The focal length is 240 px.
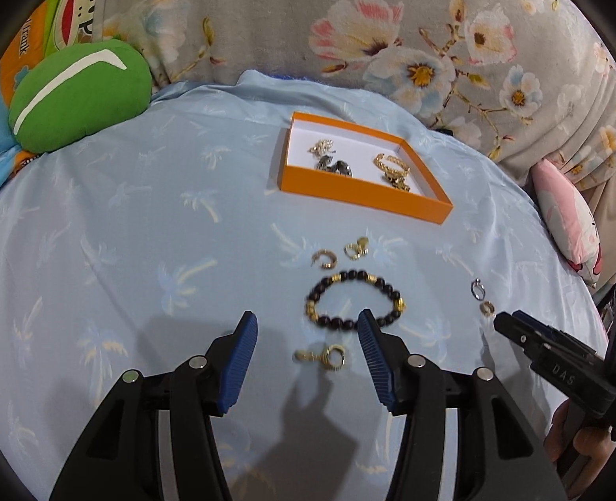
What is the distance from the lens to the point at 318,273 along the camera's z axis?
0.596 feet

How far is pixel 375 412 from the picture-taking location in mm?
117

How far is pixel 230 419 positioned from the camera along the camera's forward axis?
10.0 cm

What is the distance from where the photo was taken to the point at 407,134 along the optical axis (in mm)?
420

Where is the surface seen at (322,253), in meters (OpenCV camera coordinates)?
(0.012, 0.002, 0.195)

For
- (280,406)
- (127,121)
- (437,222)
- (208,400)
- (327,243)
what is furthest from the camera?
(127,121)

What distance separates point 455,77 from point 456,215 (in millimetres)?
389

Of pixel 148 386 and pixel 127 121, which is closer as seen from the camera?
pixel 148 386

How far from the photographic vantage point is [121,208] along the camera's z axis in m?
0.18

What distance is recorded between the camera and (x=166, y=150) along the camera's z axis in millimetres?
257

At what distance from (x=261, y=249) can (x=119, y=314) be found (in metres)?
0.12

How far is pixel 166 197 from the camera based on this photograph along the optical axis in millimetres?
200

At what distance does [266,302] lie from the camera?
0.15 m

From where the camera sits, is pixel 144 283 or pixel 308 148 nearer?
pixel 144 283

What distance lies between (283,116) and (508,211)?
0.54 meters

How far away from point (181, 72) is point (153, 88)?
0.09 metres

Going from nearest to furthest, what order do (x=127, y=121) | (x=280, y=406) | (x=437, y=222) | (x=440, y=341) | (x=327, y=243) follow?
(x=280, y=406) → (x=440, y=341) → (x=327, y=243) → (x=437, y=222) → (x=127, y=121)

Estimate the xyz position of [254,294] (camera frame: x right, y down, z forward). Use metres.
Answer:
(-0.035, 0.029, 0.156)

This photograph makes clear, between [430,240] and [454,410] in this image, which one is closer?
[454,410]

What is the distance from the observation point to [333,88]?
1.430 feet

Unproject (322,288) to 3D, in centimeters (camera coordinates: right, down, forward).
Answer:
(1.0, 2.7, 16.8)

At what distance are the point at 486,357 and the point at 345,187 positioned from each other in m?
0.21

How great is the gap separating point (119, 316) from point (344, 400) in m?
0.15
